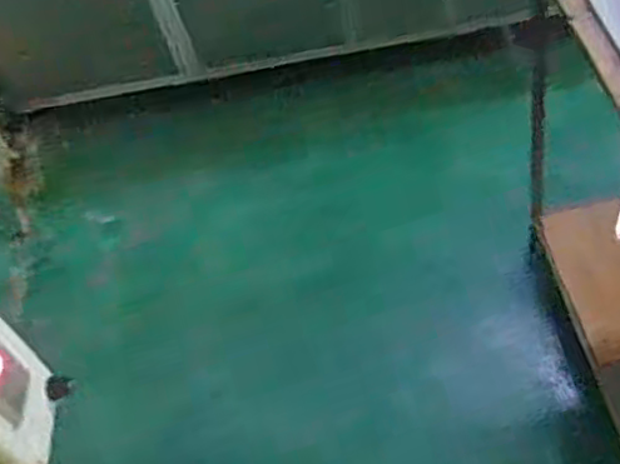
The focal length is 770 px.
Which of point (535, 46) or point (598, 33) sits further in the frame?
point (535, 46)

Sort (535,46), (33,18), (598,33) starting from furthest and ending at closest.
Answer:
(33,18), (535,46), (598,33)

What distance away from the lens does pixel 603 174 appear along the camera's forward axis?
5.025 feet

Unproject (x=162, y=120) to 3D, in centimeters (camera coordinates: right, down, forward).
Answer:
(-39.6, -30.7, 222.9)

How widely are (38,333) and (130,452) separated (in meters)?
0.42

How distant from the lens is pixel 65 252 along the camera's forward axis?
220.3 cm

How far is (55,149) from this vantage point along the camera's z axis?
7.400ft

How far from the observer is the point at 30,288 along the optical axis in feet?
7.13

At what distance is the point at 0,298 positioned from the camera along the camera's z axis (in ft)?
7.05

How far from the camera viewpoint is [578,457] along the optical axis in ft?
5.15

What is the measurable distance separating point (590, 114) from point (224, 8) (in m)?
1.10

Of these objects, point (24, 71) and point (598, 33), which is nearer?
point (598, 33)

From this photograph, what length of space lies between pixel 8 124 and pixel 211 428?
1.02m

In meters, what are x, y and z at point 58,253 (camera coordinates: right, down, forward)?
(-0.654, 0.057, 2.197)

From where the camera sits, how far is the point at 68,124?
227.5cm

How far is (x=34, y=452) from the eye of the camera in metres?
0.83

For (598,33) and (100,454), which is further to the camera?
(100,454)

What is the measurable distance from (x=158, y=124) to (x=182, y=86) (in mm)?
124

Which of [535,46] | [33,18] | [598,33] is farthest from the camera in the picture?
[33,18]

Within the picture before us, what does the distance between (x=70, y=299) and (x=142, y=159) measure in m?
0.42

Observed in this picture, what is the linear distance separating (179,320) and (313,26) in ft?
2.92

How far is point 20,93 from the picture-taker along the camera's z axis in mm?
2302

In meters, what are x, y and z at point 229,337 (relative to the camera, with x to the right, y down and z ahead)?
(-0.213, 0.292, 2.212)
